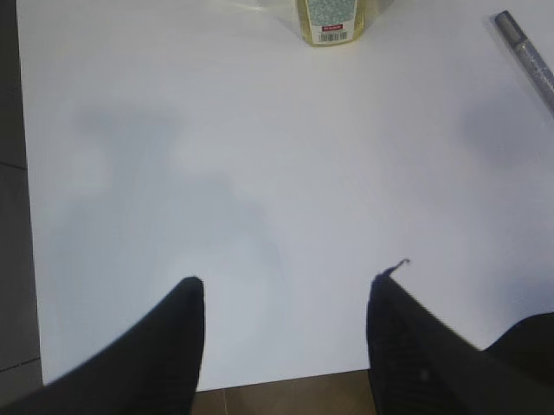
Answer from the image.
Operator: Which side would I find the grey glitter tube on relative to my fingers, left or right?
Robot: right
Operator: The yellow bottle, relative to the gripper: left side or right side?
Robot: right
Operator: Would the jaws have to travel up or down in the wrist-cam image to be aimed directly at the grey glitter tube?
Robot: up
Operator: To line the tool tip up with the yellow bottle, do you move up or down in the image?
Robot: up
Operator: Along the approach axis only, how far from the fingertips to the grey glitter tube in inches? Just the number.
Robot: 11.3
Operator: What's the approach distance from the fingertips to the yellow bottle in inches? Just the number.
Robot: 11.6
